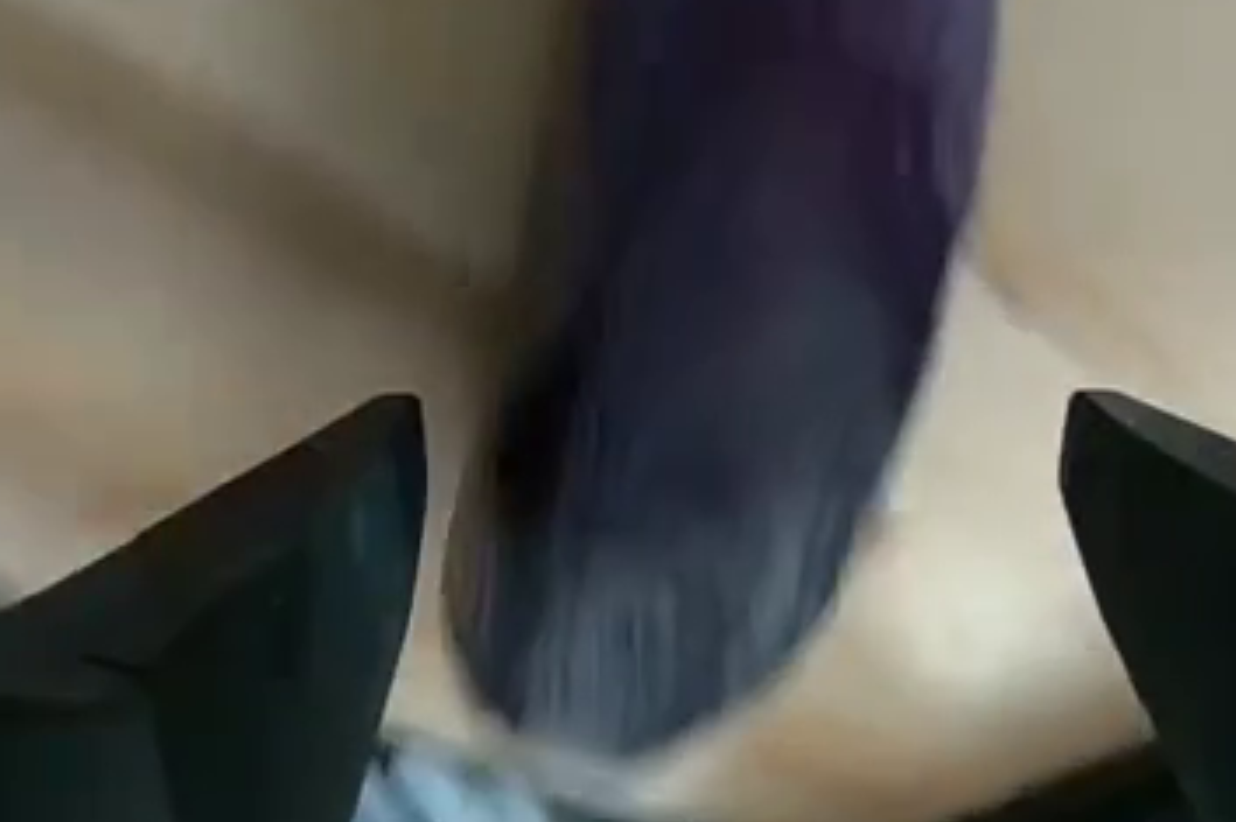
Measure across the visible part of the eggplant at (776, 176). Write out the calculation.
Real size ~ 3.7 cm
Edge pixels: (578, 126), (962, 224)
Apparent size = sqrt((962 - 578)**2 + (224 - 126)**2) = 396 px
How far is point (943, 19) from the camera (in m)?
0.098
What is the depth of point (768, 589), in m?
0.125
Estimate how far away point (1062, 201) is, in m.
0.129
